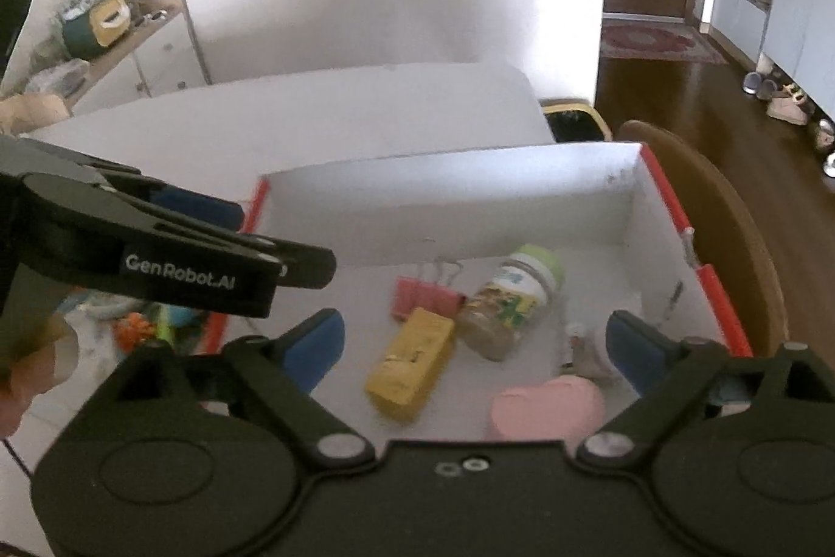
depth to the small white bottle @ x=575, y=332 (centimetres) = 31
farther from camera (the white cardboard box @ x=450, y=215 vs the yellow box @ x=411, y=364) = white cardboard box
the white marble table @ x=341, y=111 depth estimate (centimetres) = 57
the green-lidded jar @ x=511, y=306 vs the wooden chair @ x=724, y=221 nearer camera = green-lidded jar
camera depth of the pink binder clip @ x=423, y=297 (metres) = 0.33
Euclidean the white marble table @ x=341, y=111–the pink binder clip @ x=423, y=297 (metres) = 0.34
